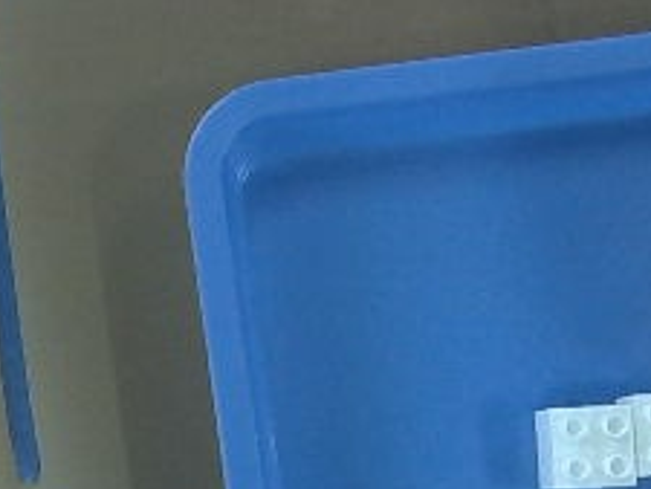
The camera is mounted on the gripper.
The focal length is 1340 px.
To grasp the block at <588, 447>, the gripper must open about thirty-five millimetres.
